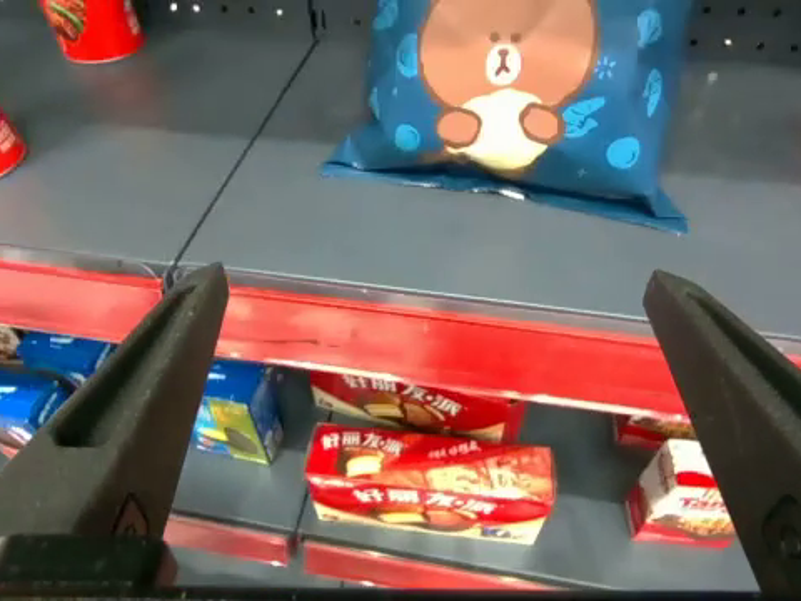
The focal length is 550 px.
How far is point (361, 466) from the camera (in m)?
0.52
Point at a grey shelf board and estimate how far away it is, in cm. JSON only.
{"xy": [583, 556], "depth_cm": 55.4}
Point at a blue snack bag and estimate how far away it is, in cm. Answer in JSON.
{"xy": [524, 85], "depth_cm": 26.8}
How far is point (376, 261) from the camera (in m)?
0.29
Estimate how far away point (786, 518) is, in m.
0.08
